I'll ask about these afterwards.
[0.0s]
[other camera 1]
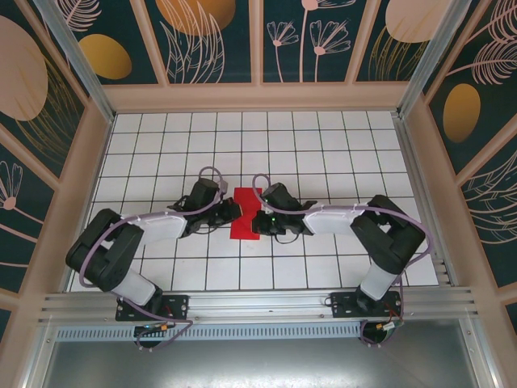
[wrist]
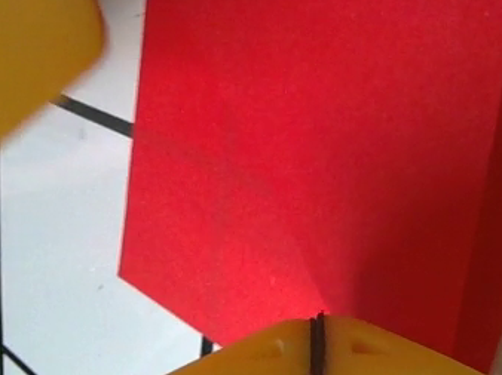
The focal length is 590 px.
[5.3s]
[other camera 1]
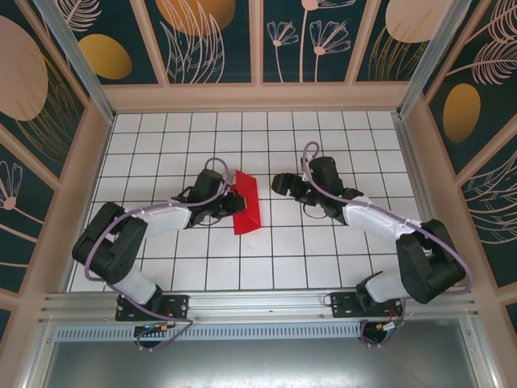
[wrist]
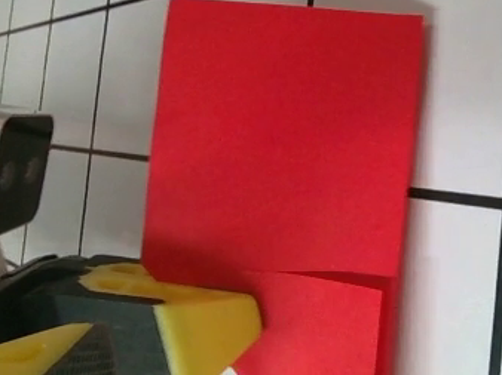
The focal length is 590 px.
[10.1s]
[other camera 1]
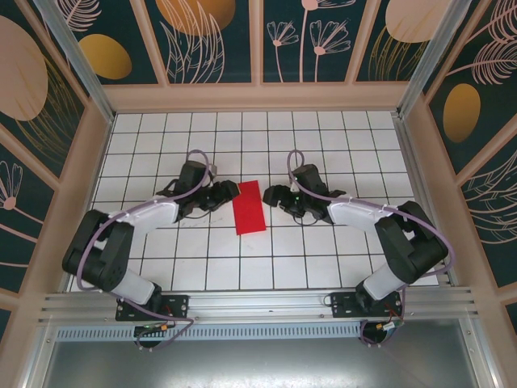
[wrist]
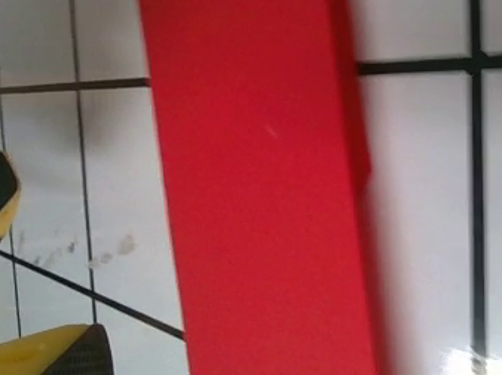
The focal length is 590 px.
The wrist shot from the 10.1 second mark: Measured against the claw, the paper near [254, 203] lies left.
